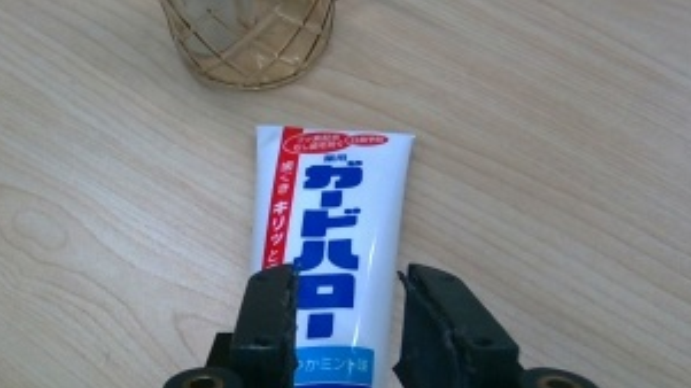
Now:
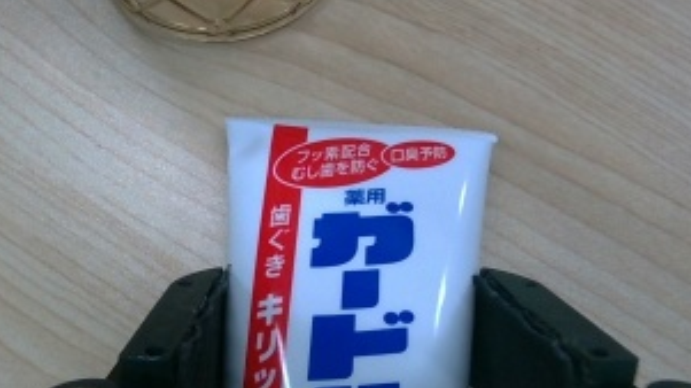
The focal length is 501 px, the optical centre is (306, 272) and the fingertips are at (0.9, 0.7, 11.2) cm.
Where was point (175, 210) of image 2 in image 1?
[222, 178]
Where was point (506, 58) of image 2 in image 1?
[424, 99]
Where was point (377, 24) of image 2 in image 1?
[347, 81]
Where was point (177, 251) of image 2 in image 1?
[224, 202]
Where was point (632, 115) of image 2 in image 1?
[503, 130]
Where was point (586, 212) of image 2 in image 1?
[475, 181]
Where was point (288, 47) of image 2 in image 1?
[292, 93]
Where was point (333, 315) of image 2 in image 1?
[316, 209]
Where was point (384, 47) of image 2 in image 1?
[351, 93]
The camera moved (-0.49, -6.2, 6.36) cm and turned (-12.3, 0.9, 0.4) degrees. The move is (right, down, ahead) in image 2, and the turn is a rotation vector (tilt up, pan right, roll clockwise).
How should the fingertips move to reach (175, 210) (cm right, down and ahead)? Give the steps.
Match in image 1: (222, 178)
Lens distortion: small
Corrected for the turn = (222, 178) rotated by (12.3, -0.9, -0.4) degrees = (207, 60)
Disparity in y = 60 − 210 = -150 px
Pixels from centre = 60 − 272 = -212 px
Depth = (focal length × move down − pixels from centre × move ahead) / disparity = (501 × (-6.2) − (-212) × 6.36) / (-150) = (-3106.2 − (-1348.32)) / (-150) = -1757.88 / (-150) = 11.7 cm
Right of the camera = (x − centre x) × depth / focal length = (175 − 306) × 11.7 / 501 = -3.1 cm
Down from the camera = (y − centre y) × depth / focal length = (210 − 272) × 11.7 / 501 = -1.4 cm
From the fingertips = (right, down, depth) − fingertips = (-3.1, -1.4, 11.7) − (0.9, 0.7, 11.2) = (-4.0, -2.1, 0.5) cm
Between the fingers? no
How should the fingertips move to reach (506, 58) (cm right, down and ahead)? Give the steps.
Match in image 1: (424, 99)
Lens distortion: small
Corrected for the turn = (424, 99) rotated by (12.3, -0.9, -0.4) degrees = (426, -33)
Disparity in y = -33 − 58 = -91 px
Pixels from centre = -33 − 272 = -305 px
Depth = (focal length × move down − pixels from centre × move ahead) / disparity = (501 × (-6.2) − (-305) × 6.36) / (-91) = (-3106.2 − (-1939.8)) / (-91) = -1166.4 / (-91) = 12.8 cm
Right of the camera = (x − centre x) × depth / focal length = (506 − 306) × 12.8 / 501 = 5.1 cm
Down from the camera = (y − centre y) × depth / focal length = (58 − 272) × 12.8 / 501 = -5.5 cm
From the fingertips = (right, down, depth) − fingertips = (5.1, -5.5, 12.8) − (0.9, 0.7, 11.2) = (4.2, -6.2, 1.6) cm
Between the fingers? no
